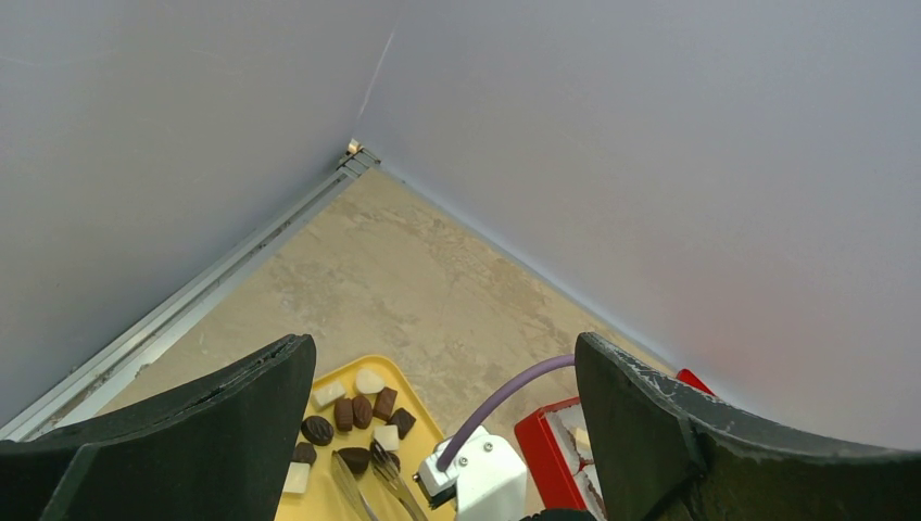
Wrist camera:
180 mm forward along the gripper axis — would that still leave it short of the chocolate located at (315, 428)?
Answer: nope
Is the chocolate located at (315, 428) further left than the gripper is?
Answer: yep
